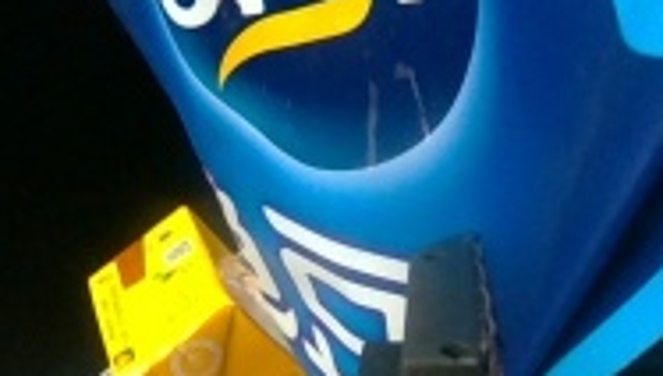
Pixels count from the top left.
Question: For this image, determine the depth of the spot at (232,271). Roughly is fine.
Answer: Approximately 23 cm.

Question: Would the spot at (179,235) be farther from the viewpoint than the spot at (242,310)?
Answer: Yes.

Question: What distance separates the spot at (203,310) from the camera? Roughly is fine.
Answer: Approximately 22 cm.

